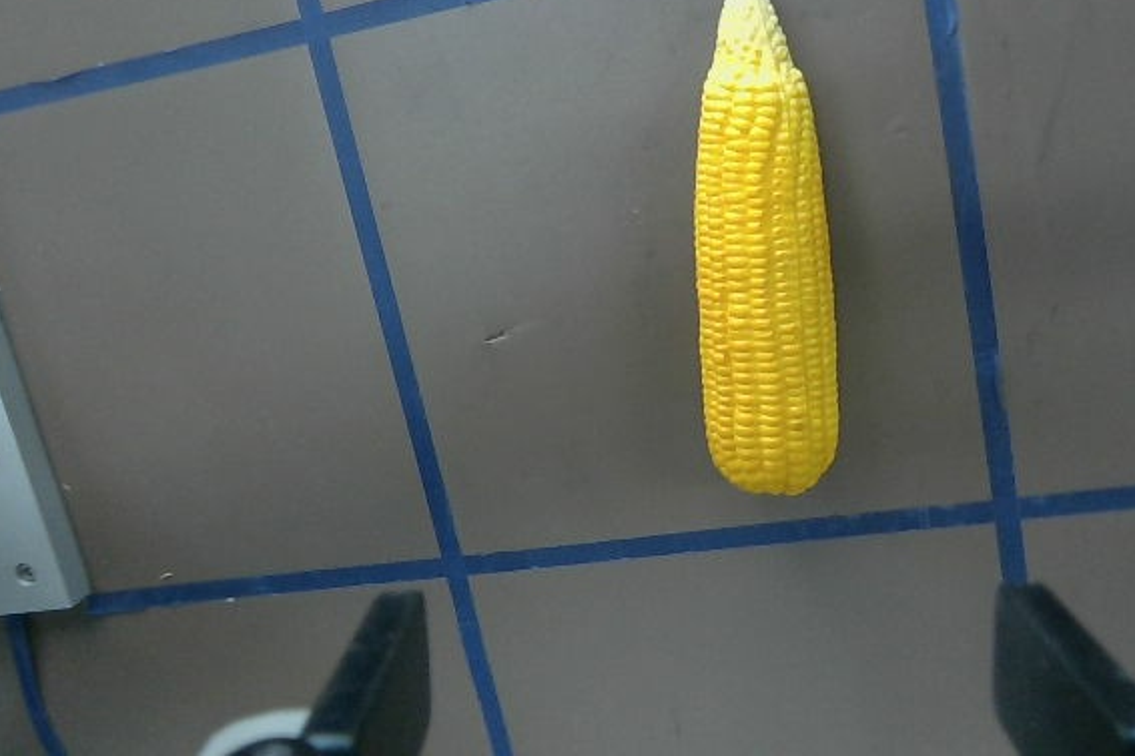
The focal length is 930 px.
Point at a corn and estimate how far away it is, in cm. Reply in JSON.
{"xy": [767, 293], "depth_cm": 32.1}
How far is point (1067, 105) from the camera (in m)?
0.334
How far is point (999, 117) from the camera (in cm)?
33.9
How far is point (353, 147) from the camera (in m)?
0.383
